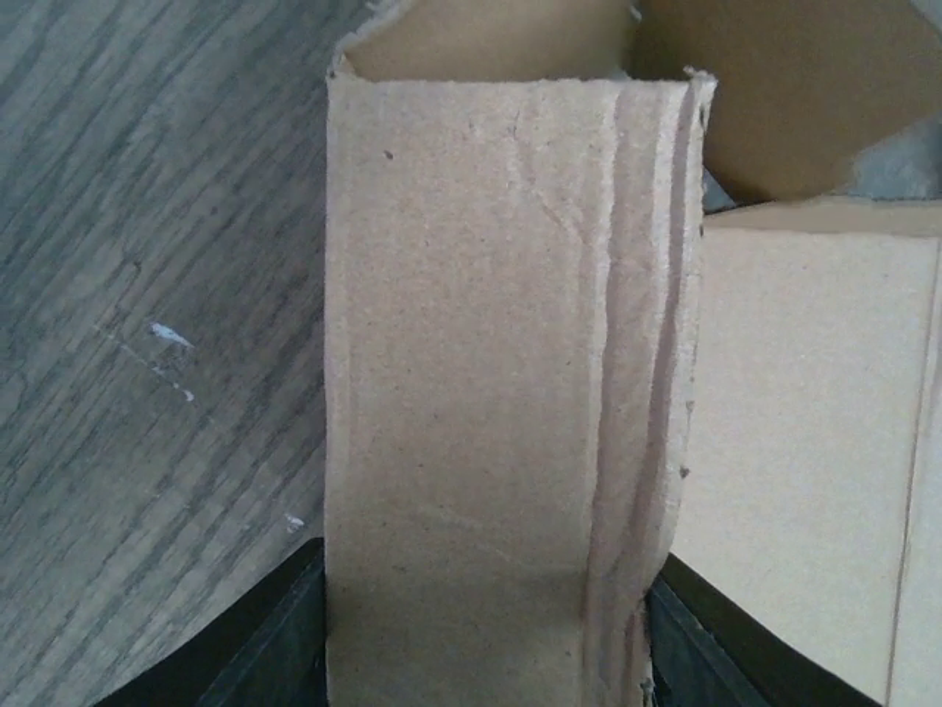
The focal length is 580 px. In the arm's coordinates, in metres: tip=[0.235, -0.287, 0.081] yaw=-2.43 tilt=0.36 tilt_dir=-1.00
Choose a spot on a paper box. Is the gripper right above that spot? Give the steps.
Paper box: pixel (515, 195)
Spot straight below the gripper: (480, 568)
Offset right in the picture ≈ 0.004 m
Offset up in the picture ≈ 0.058 m
Picture right, in the arm's axes = (cos(yaw), sin(yaw)) = (cos(-2.43), sin(-2.43)) = (-0.757, -0.653)
Picture up, in the arm's axes = (-sin(yaw), cos(yaw)) = (0.653, -0.757)
Move = offset right × picture right + offset up × picture up = 0.004 × (-0.757, -0.653) + 0.058 × (0.653, -0.757) = (0.035, -0.047) m
Goal = tip + move = (0.235, -0.287) + (0.035, -0.047) = (0.270, -0.334) m
Distance to move = √(0.035² + (-0.047)²) = 0.059 m
Lined up (within 0.02 m)? 0.059 ≥ 0.02, so no
